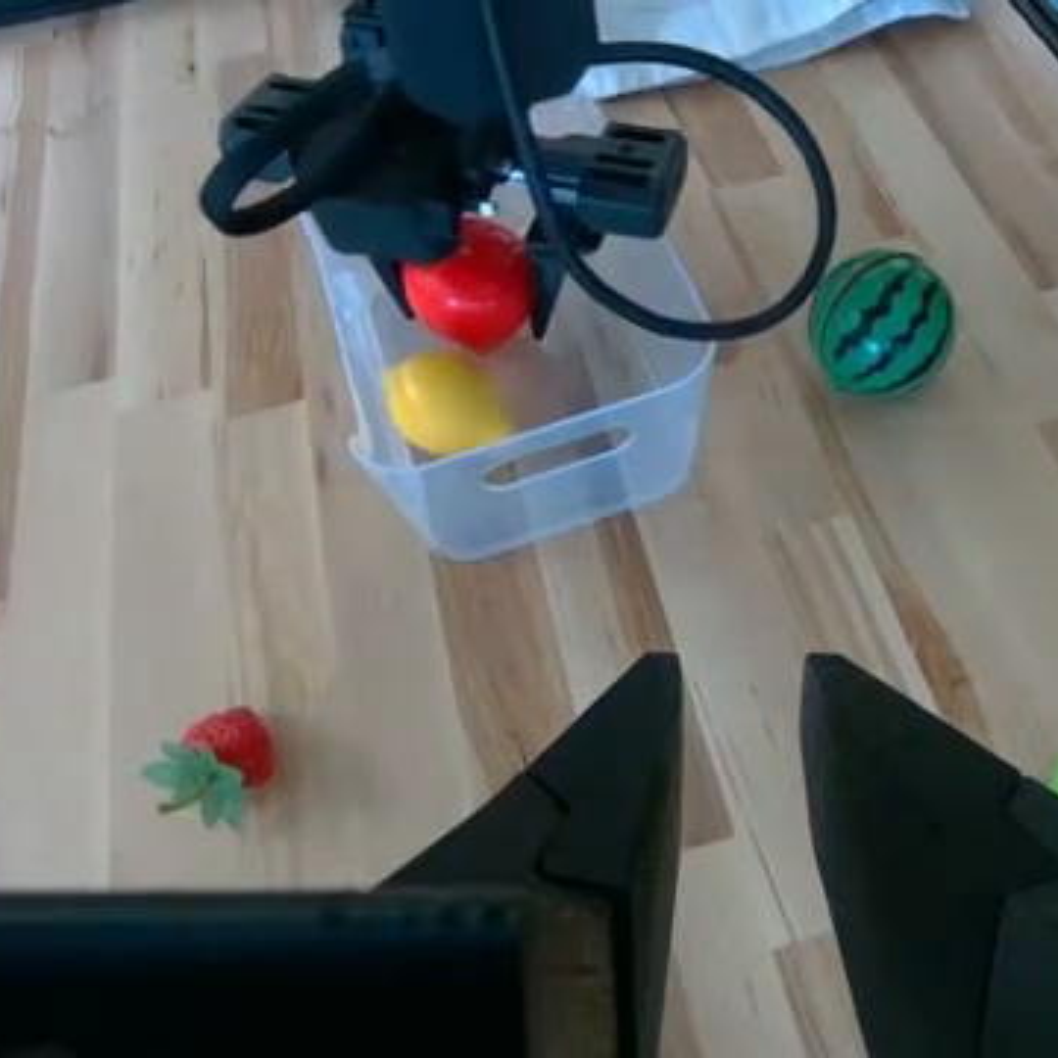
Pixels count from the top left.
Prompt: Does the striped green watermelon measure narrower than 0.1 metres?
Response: yes

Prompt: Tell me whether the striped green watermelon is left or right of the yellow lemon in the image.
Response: right

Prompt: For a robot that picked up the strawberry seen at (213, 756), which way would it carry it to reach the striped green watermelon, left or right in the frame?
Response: right

